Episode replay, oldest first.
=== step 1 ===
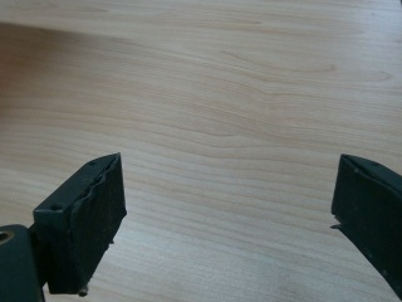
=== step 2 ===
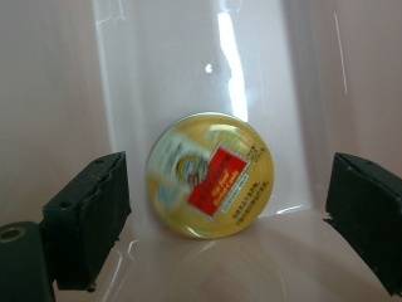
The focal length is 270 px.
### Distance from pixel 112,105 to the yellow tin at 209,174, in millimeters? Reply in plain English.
I'd say 76 mm.

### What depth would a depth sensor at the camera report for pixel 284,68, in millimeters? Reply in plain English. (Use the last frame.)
That's 180 mm.

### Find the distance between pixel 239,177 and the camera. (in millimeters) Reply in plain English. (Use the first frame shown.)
Around 169 mm.

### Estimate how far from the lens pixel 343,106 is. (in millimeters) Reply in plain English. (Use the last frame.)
That's 184 mm.

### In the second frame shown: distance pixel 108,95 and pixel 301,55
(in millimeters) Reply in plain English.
They're about 129 mm apart.

